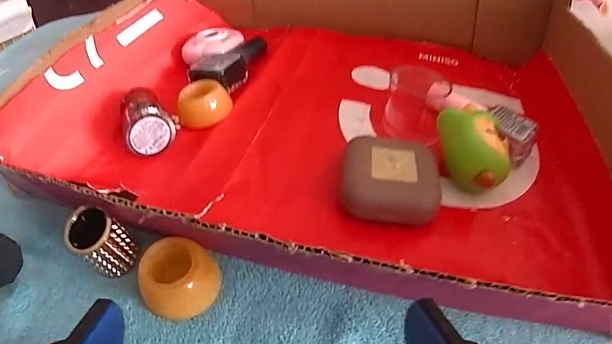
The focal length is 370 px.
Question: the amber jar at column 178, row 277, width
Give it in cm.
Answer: Best guess: 3.6 centimeters.

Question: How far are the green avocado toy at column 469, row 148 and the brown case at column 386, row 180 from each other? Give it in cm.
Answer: Estimated: 4.6 centimeters.

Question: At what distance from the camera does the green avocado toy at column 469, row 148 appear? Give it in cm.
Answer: Depth: 15.9 centimeters.

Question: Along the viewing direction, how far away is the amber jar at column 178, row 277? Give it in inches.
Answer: 6.1 inches, roughly.

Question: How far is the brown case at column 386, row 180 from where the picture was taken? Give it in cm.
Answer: I'd estimate 16.4 centimeters.

